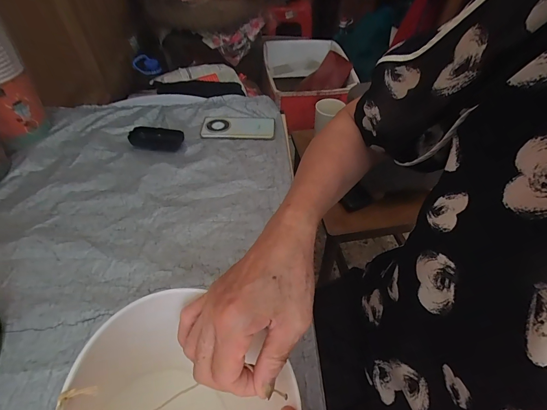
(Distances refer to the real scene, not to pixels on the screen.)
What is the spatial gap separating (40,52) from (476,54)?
1112mm

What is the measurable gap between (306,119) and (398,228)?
26.96 inches

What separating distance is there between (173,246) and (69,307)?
15.1 cm

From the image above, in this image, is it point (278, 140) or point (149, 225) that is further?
point (278, 140)

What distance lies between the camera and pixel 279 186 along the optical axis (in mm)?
559

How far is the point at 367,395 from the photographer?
1.201 ft

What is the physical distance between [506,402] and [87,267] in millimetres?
484

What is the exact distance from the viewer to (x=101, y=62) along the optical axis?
98.9 cm

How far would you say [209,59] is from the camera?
3.966ft

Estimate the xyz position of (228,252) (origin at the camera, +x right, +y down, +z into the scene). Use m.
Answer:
(-0.070, 0.073, 0.466)

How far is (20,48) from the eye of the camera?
862mm

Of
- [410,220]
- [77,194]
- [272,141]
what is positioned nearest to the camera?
[77,194]

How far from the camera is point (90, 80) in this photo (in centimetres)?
102.1

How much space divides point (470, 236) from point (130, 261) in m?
0.424

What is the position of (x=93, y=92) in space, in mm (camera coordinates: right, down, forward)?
(-637, -400, 1070)

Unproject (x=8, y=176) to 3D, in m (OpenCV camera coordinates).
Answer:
(-0.483, -0.052, 0.551)

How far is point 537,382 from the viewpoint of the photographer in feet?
0.554

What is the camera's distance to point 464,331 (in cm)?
22.8

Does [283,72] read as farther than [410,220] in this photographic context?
Yes

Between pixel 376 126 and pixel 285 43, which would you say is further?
pixel 285 43

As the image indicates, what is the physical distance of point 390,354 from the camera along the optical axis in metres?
0.353

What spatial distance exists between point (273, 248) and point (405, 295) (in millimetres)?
163

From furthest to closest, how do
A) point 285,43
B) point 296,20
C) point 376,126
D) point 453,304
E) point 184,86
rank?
1. point 296,20
2. point 285,43
3. point 184,86
4. point 376,126
5. point 453,304
